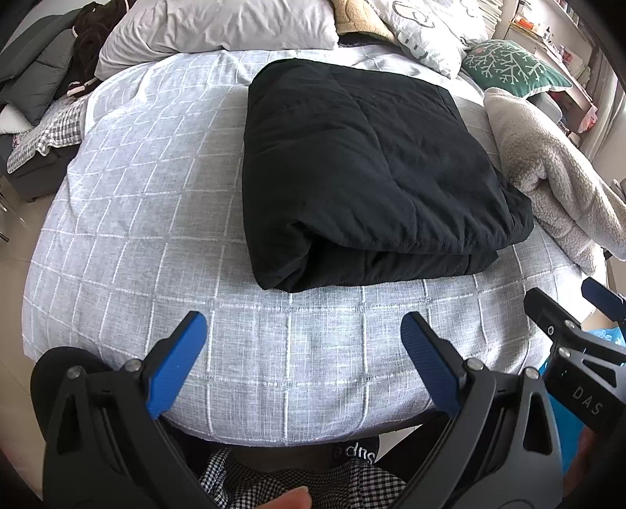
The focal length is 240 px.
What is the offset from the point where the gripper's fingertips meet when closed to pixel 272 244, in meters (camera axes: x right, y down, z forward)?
(-0.025, -0.040, 0.054)

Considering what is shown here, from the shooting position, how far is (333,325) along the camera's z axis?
0.700 feet

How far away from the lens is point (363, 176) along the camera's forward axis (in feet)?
0.625

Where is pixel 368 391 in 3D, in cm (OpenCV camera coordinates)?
(5.7, 12.5, 18.5)

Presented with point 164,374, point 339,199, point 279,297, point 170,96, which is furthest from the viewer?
point 170,96

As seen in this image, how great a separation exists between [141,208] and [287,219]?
224mm

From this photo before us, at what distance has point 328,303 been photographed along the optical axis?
0.730 feet

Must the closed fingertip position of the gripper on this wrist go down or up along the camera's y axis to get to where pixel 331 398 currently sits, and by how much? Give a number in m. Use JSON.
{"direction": "down", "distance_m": 0.094}

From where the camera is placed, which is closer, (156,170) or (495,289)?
(495,289)

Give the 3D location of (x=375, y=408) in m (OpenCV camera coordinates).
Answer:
(0.064, 0.143, 0.179)

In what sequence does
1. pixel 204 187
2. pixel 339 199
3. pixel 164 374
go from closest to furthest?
pixel 164 374, pixel 339 199, pixel 204 187

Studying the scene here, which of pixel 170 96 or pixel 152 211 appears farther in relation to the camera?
pixel 170 96

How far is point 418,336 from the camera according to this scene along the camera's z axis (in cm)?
9.1

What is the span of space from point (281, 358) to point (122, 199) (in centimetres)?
30.6

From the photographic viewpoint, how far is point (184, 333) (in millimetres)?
86

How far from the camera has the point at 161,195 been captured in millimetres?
272

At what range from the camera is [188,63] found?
0.443 m

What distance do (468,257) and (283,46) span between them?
637 millimetres

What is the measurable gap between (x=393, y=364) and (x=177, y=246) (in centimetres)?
25.3

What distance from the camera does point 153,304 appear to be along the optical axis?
8.29 inches

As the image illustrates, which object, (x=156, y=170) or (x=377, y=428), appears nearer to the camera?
(x=377, y=428)

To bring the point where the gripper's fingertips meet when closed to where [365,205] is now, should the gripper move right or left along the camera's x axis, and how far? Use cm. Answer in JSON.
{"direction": "right", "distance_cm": 4.7}

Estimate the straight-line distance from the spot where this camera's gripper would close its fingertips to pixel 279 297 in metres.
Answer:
0.096

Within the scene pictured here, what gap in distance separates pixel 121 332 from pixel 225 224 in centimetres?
17.0

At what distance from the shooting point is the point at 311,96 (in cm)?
25.2

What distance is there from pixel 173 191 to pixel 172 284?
0.128 metres

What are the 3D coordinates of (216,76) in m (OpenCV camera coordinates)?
(-0.212, -0.413, 0.435)
